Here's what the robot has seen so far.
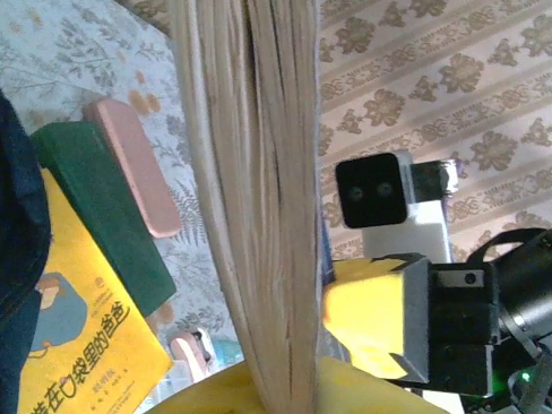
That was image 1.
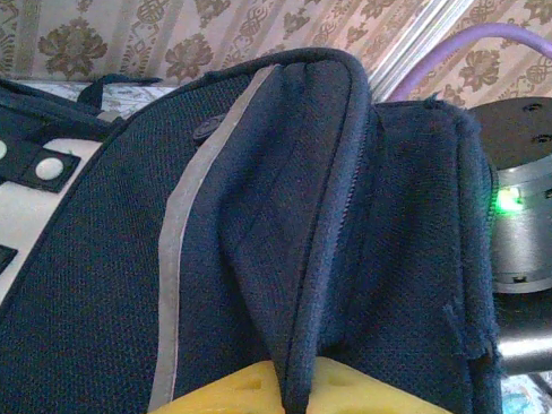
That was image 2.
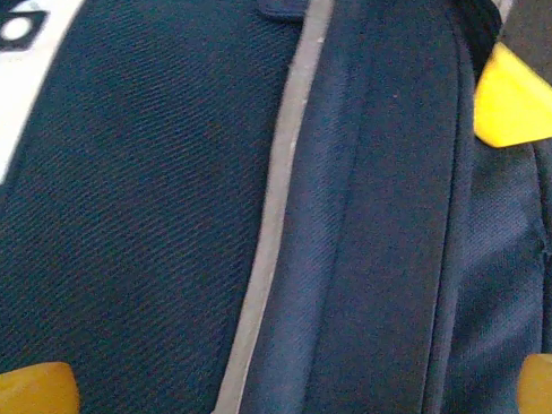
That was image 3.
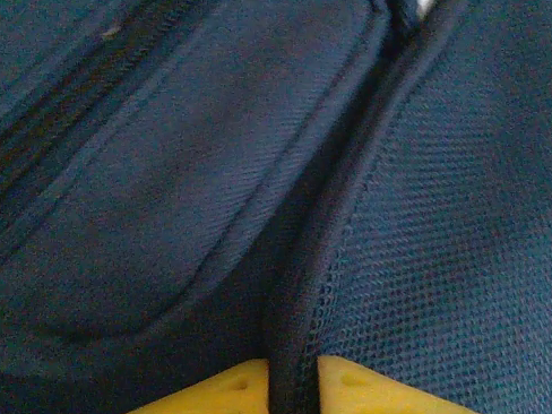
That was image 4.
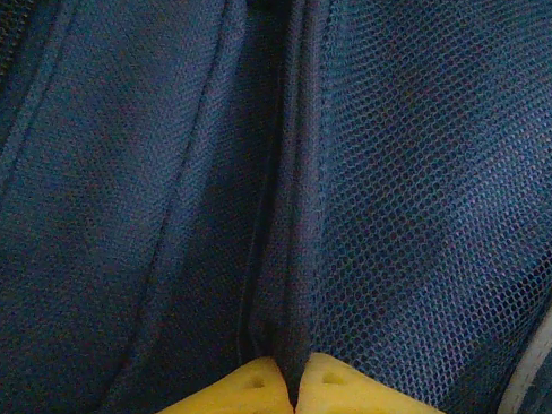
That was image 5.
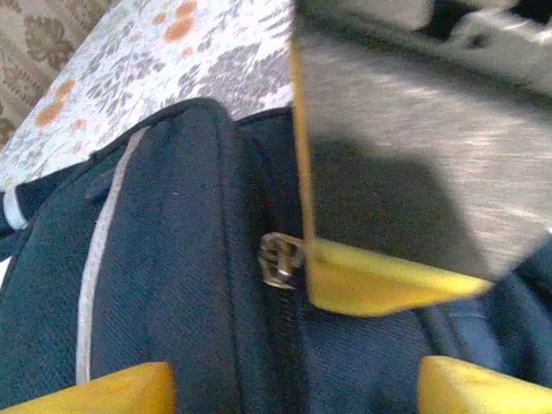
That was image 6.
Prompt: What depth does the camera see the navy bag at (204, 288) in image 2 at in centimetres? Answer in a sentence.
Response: The navy bag at (204, 288) in image 2 has a depth from the camera of 11.6 cm.

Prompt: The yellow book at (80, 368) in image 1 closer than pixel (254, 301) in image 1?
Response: No.

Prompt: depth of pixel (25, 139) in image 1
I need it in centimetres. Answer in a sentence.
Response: Measured from the camera, pixel (25, 139) in image 1 is 28.9 cm away.

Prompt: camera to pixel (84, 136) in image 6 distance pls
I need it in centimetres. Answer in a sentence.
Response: The distance from the camera to pixel (84, 136) in image 6 comes out to 46.6 cm.

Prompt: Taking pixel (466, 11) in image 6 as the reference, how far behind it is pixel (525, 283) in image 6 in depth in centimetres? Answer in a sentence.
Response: Relative to the camera, pixel (525, 283) in image 6 is deeper than pixel (466, 11) in image 6 by 7.9 cm.

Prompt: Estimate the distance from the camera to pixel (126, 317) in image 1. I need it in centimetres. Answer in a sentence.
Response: The distance from the camera to pixel (126, 317) in image 1 is 39.0 cm.

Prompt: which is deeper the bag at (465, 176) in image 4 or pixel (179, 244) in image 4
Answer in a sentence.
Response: Between the bag at (465, 176) in image 4 and pixel (179, 244) in image 4, the greater distance from the camera belongs to the bag at (465, 176) in image 4.

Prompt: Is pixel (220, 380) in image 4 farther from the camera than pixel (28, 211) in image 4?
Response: No.

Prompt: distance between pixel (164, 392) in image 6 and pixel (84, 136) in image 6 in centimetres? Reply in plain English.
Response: Straight-line distance, pixel (164, 392) in image 6 to pixel (84, 136) in image 6: 43.1 cm.

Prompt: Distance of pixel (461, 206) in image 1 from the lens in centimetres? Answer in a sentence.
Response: Measured from the camera, pixel (461, 206) in image 1 is 72.3 cm away.

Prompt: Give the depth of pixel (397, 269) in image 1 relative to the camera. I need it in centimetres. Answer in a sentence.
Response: From the look of it, pixel (397, 269) in image 1 is 18.8 cm from the camera.

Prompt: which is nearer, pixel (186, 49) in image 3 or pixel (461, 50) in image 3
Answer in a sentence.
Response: Comparing pixel (186, 49) in image 3 with pixel (461, 50) in image 3, the nearer to the camera is pixel (461, 50) in image 3.

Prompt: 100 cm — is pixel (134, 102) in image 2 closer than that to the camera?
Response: Yes.

